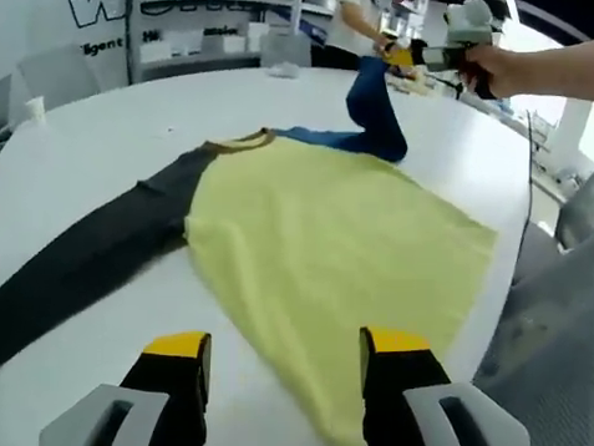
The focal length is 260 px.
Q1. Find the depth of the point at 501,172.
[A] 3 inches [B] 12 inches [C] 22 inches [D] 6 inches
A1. C

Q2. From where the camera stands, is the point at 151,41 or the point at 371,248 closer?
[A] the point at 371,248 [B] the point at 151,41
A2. A

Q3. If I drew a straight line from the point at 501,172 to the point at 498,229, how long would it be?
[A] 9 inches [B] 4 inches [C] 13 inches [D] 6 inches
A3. C

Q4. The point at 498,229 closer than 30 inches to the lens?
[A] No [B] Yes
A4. B

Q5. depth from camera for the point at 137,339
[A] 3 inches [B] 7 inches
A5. B

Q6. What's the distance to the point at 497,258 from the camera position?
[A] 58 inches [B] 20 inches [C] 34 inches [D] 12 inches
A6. D

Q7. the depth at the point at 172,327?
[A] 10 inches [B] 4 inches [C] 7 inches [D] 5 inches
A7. C

